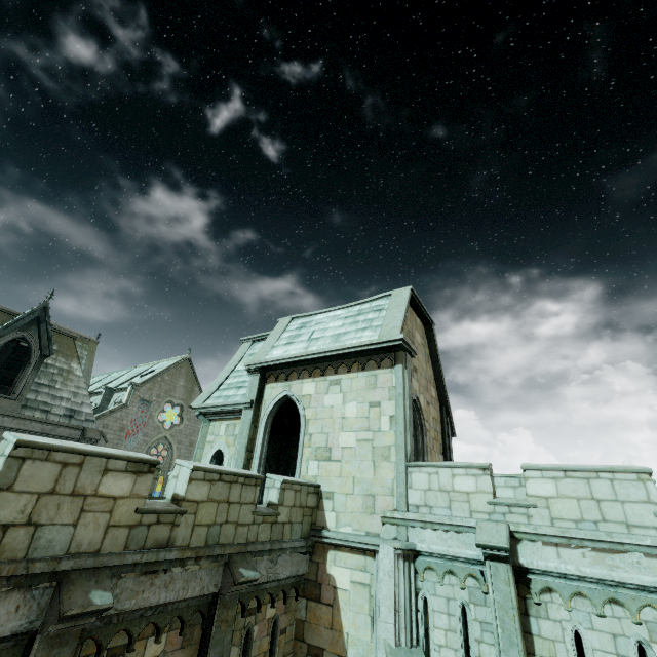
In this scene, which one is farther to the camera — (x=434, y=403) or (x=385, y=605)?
(x=434, y=403)

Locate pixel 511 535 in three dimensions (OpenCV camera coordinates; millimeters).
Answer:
(4147, 4681, 7434)

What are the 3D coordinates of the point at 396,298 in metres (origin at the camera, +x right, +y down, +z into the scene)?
(2.63, -1.17, 12.68)

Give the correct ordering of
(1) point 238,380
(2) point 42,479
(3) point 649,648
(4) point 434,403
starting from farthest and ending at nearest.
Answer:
1. (1) point 238,380
2. (4) point 434,403
3. (3) point 649,648
4. (2) point 42,479

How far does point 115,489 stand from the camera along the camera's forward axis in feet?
18.2

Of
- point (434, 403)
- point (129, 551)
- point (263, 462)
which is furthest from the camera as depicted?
point (434, 403)

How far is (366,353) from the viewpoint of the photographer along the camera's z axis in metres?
11.4

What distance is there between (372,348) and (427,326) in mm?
5171

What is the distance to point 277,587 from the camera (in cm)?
847

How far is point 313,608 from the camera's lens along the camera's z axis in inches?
355

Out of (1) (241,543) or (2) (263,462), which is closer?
(1) (241,543)

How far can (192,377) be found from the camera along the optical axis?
4572cm

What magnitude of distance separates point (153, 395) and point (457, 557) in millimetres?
41031

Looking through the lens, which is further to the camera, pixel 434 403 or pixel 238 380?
pixel 238 380

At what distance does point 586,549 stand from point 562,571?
0.68 metres

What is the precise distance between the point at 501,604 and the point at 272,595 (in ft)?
17.4

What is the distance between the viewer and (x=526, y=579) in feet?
23.6

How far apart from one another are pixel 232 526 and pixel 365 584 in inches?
159

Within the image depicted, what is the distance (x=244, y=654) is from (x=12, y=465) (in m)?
6.70

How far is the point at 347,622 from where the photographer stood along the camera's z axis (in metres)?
8.45

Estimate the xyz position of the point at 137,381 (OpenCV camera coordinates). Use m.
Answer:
(-24.53, 6.77, 42.09)

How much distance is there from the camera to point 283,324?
50.5ft

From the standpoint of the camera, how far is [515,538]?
24.4ft
